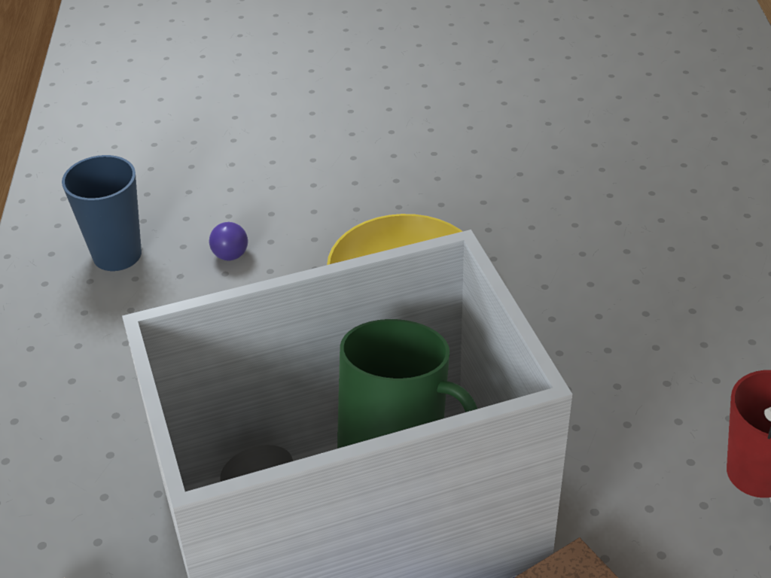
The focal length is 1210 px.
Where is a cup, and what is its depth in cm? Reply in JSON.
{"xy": [108, 214], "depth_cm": 126.6}
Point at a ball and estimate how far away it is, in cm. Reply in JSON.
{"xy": [228, 241], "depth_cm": 130.9}
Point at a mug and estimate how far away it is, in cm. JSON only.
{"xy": [390, 397], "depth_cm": 93.4}
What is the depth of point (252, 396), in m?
1.060
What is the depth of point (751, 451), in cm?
96.5
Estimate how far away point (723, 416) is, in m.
1.158
